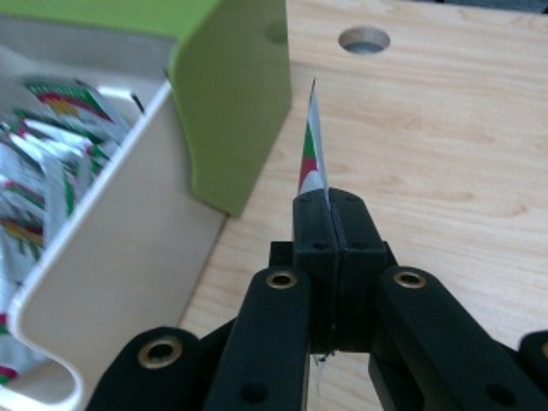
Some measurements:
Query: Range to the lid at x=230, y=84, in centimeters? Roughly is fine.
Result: The lid at x=230, y=84 sits about 19 centimeters away.
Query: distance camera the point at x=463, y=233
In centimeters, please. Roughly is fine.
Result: 23 centimeters.
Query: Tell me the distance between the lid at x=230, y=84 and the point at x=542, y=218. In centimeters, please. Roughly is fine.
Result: Straight line: 21 centimeters.
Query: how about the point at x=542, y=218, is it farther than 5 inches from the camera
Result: Yes.
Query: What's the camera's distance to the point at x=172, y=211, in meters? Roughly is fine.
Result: Roughly 0.17 meters.
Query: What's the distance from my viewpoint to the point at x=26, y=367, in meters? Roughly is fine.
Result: That's 0.15 meters.
